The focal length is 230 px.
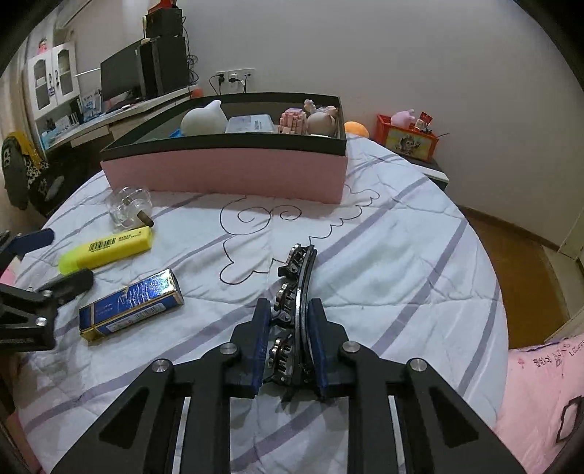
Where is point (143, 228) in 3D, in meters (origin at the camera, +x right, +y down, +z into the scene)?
(-0.113, -0.017, 0.152)

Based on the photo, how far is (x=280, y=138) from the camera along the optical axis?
0.153 meters

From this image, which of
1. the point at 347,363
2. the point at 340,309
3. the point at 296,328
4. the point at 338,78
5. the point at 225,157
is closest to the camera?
the point at 347,363

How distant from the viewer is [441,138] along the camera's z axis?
1.008 m

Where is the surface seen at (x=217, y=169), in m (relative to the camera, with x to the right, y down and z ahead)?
(-0.060, -0.070, 0.179)

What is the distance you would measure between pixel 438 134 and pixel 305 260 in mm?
1440

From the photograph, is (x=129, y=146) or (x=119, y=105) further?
(x=119, y=105)

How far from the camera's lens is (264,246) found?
15.0 centimetres

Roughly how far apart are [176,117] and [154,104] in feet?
2.607

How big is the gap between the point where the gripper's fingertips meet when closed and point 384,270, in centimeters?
6.5

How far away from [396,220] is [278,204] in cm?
9.9

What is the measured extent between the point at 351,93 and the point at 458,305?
4.183 feet

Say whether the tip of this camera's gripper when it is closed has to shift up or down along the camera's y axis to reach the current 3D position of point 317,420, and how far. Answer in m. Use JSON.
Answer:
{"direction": "down", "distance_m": 0.039}

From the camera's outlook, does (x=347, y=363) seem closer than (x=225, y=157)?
Yes

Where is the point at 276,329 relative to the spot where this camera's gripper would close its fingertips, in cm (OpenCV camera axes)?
(-0.6, 0.3, -2.1)

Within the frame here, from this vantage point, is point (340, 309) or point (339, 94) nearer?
point (340, 309)

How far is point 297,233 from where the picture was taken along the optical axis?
0.520ft

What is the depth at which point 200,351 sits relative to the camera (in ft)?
0.335

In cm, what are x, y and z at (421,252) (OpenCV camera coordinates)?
(9.9, 0.1, 14.4)

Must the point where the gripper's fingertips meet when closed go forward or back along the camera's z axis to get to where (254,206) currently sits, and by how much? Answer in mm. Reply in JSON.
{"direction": "forward", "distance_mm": 52}

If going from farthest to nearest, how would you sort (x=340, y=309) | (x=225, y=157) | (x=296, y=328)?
1. (x=225, y=157)
2. (x=340, y=309)
3. (x=296, y=328)

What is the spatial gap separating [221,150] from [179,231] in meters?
0.073

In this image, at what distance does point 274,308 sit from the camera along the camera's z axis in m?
0.112

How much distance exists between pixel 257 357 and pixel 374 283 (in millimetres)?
87

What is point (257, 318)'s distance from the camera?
0.094 metres

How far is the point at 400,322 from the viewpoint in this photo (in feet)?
0.361

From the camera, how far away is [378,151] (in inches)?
10.43
